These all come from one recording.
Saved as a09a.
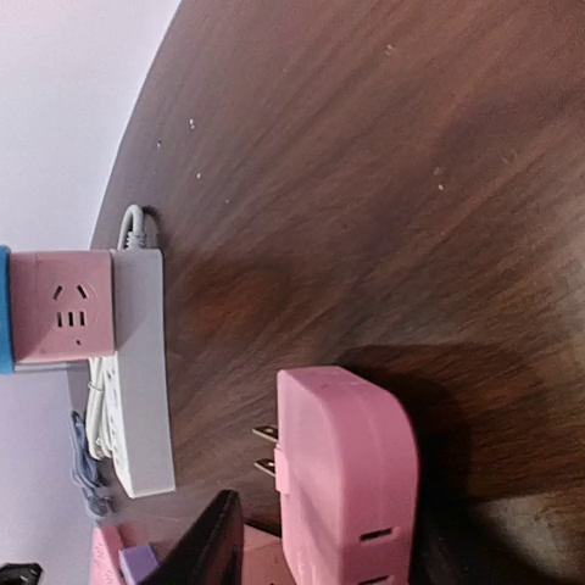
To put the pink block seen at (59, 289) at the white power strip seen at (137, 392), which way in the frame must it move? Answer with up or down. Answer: down
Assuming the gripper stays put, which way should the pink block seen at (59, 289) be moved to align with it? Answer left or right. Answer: right
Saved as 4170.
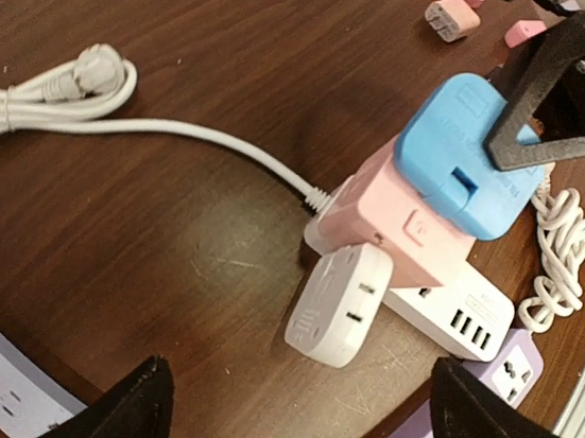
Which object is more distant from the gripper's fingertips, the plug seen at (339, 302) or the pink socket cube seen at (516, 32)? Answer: pink socket cube
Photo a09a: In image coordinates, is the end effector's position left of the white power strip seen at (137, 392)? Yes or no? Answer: No
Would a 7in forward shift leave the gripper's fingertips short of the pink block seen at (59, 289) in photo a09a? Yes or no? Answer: No
